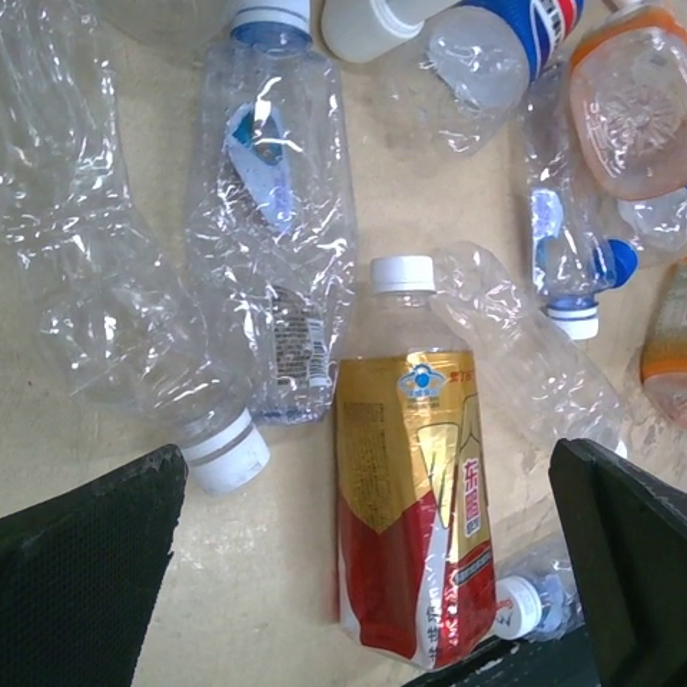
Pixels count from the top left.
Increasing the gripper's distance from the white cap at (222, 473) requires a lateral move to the right.
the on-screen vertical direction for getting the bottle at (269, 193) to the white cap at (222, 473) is down
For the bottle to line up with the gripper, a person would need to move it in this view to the right.
